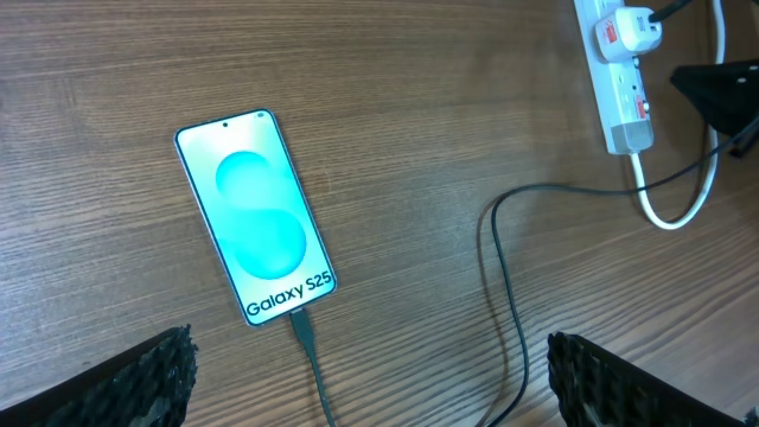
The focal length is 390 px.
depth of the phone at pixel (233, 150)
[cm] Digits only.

27.0

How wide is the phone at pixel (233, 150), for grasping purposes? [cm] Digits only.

6.9

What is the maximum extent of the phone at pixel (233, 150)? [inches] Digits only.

5.7

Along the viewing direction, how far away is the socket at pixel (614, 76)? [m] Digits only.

0.420

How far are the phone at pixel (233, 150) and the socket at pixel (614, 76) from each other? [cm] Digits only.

40.7

